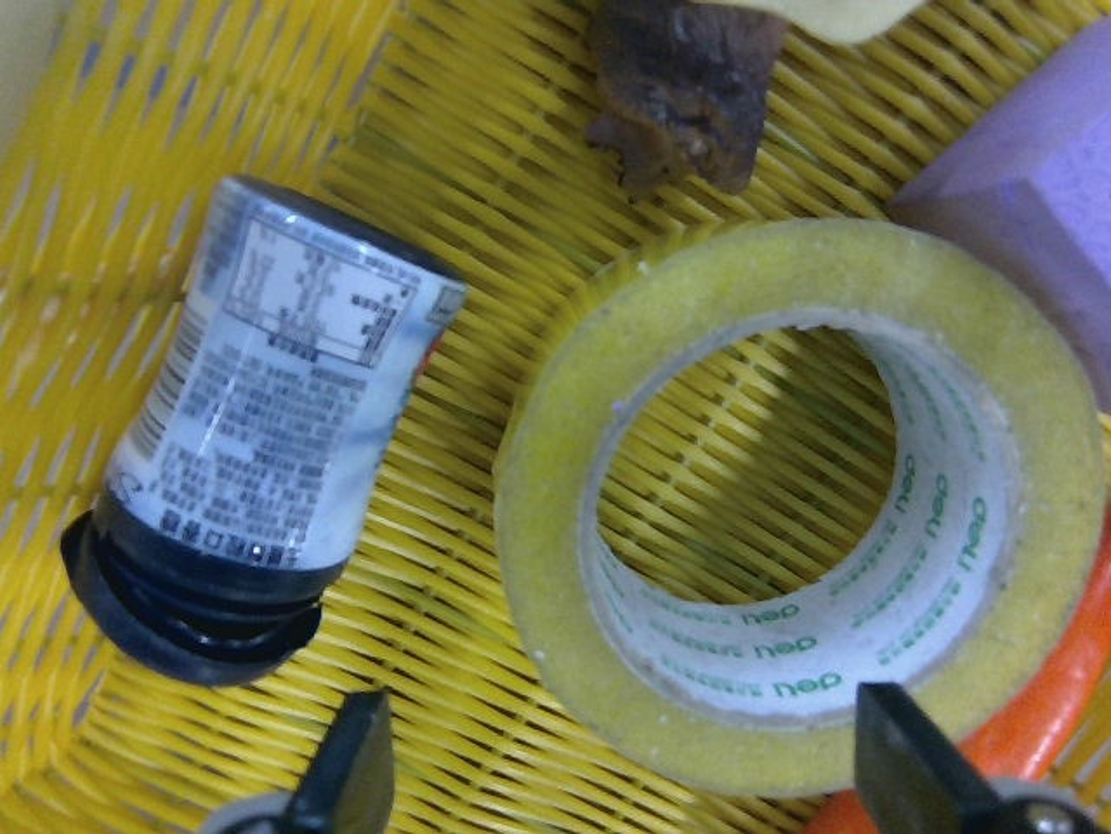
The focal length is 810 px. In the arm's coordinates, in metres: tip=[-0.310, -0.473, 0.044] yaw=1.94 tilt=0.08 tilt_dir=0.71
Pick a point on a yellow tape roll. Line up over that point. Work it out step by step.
Yellow tape roll: pixel (950, 600)
Going straight down, the gripper lands at: (617, 701)
Offset right in the picture ≈ 0.071 m
Offset up in the picture ≈ 0.015 m
Picture right, in the arm's axes = (cos(yaw), sin(yaw)) = (cos(1.94), sin(1.94)) = (-0.361, 0.933)
Picture up, in the arm's axes = (-sin(yaw), cos(yaw)) = (-0.933, -0.361)
Move = offset right · picture right + offset up · picture up = 0.071 · (-0.361, 0.933) + 0.015 · (-0.933, -0.361) = (-0.040, 0.061) m
Goal = tip + move = (-0.310, -0.473) + (-0.040, 0.061) = (-0.350, -0.412) m
Distance to move = √((-0.040)² + 0.061²) = 0.073 m
Lined up before the move (within 0.02 m)? 0.073 ≥ 0.02, so no
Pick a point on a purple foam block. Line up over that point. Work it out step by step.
Purple foam block: pixel (1019, 191)
Going straight down, the gripper lands at: (617, 701)
Offset right in the picture ≈ 0.070 m
Offset up in the picture ≈ 0.098 m
Picture right, in the arm's axes = (cos(yaw), sin(yaw)) = (cos(1.94), sin(1.94)) = (-0.361, 0.933)
Picture up, in the arm's axes = (-sin(yaw), cos(yaw)) = (-0.933, -0.361)
Move = offset right · picture right + offset up · picture up = 0.070 · (-0.361, 0.933) + 0.098 · (-0.933, -0.361) = (-0.117, 0.030) m
Goal = tip + move = (-0.310, -0.473) + (-0.117, 0.030) = (-0.427, -0.443) m
Distance to move = √((-0.117)² + 0.030²) = 0.121 m
Lined up before the move (within 0.02 m)? 0.121 ≥ 0.02, so no
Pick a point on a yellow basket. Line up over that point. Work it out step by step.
Yellow basket: pixel (434, 117)
Going straight down, the gripper lands at: (617, 701)
Offset right in the picture ≈ -0.036 m
Offset up in the picture ≈ 0.120 m
Picture right, in the arm's axes = (cos(yaw), sin(yaw)) = (cos(1.94), sin(1.94)) = (-0.361, 0.933)
Picture up, in the arm's axes = (-sin(yaw), cos(yaw)) = (-0.933, -0.361)
Move = offset right · picture right + offset up · picture up = -0.036 · (-0.361, 0.933) + 0.120 · (-0.933, -0.361) = (-0.099, -0.077) m
Goal = tip + move = (-0.310, -0.473) + (-0.099, -0.077) = (-0.409, -0.550) m
Distance to move = √((-0.099)² + (-0.077)²) = 0.125 m
Lined up before the move (within 0.02 m)? 0.125 ≥ 0.02, so no
